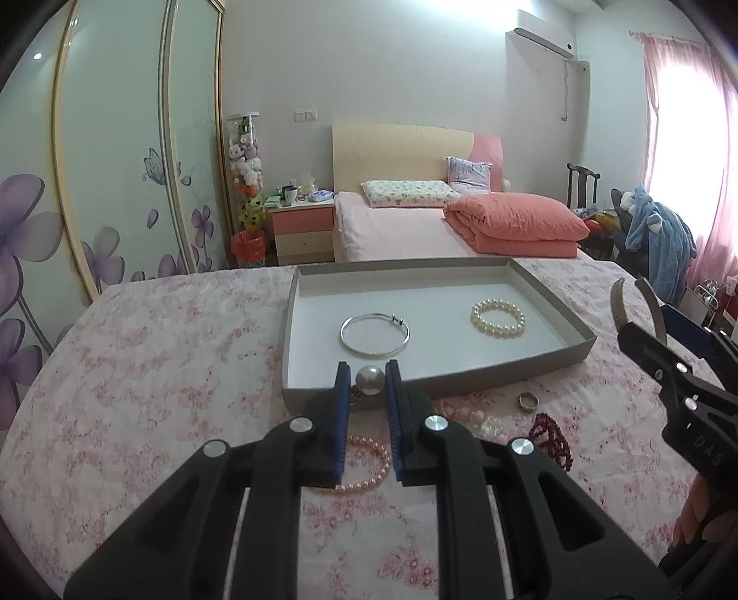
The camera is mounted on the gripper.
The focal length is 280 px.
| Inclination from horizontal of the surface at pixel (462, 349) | 1 degree |
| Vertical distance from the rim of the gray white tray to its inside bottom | 1.2 inches |
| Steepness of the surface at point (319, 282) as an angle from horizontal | 47 degrees |
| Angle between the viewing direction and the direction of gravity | 58 degrees |
